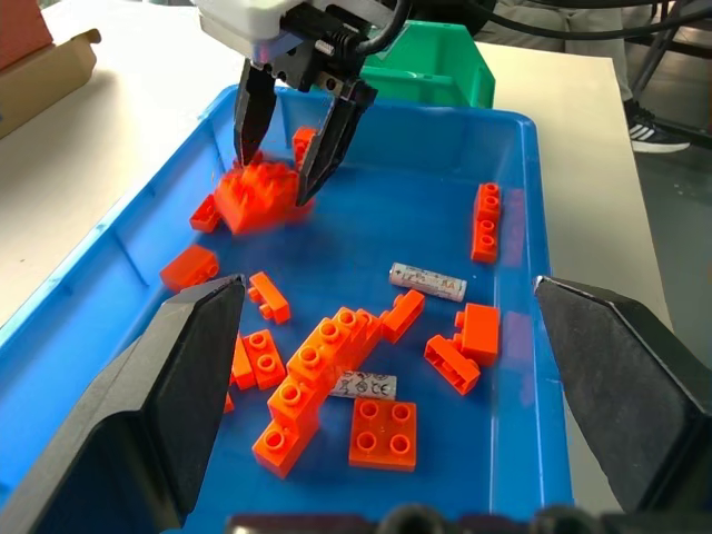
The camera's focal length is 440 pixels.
### Give me the range from the camera to the surface at x=255, y=298.
26.0 centimeters

### Please estimate how far the surface at x=659, y=325 lies from the surface at x=293, y=504.
17.2 centimeters

### the depth at the surface at x=659, y=325?
7.3 centimeters

